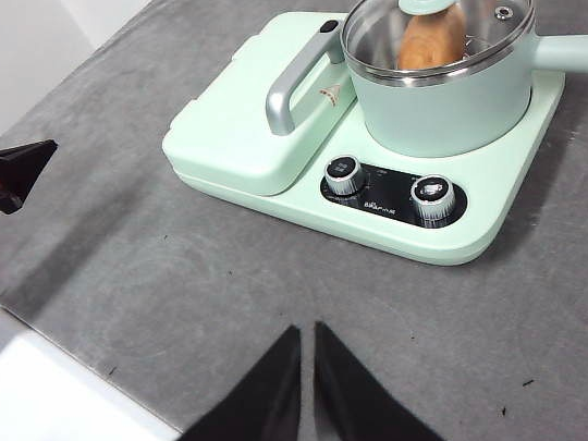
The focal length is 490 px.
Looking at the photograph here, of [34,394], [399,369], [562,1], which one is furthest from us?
[562,1]

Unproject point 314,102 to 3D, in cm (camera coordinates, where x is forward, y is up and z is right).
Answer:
(48.0, 11.5, 2.0)

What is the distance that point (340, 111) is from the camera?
499mm

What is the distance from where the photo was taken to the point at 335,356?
10.2 centimetres

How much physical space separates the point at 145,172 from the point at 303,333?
34.8 cm

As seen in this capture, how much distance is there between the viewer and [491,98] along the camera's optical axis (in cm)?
38.9

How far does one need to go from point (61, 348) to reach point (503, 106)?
0.483 meters

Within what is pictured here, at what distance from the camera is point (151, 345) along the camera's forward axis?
0.476 metres

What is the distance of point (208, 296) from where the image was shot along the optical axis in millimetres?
491

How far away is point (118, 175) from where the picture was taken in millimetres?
673

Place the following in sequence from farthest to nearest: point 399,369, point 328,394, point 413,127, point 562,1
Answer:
point 562,1 → point 413,127 → point 399,369 → point 328,394

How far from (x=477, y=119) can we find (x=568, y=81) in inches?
7.41

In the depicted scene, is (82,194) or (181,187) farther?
(82,194)

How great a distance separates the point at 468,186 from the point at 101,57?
2.549 feet

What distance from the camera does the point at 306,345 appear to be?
0.421 m

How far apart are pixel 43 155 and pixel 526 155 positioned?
469 millimetres

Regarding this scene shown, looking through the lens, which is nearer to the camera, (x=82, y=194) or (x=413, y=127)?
(x=413, y=127)

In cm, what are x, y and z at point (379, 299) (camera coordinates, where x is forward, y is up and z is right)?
(42.6, -6.9, 7.5)

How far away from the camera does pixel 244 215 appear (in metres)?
0.547

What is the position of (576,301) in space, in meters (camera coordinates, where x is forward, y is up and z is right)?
(0.370, -0.061, 0.215)

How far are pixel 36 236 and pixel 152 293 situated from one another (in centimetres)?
23.1

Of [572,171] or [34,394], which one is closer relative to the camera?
[572,171]

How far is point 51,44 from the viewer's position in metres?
1.542
